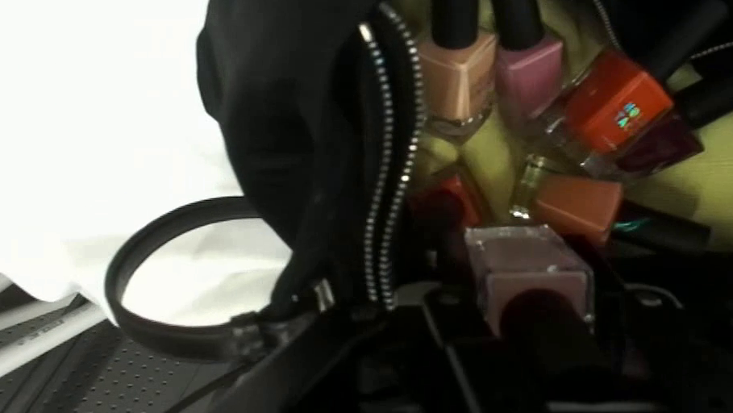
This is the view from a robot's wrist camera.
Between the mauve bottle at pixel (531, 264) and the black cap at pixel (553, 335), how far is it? 1.1 inches.
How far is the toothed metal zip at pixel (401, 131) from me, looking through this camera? 6.3 inches.
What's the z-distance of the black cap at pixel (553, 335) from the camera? 4.4 inches.
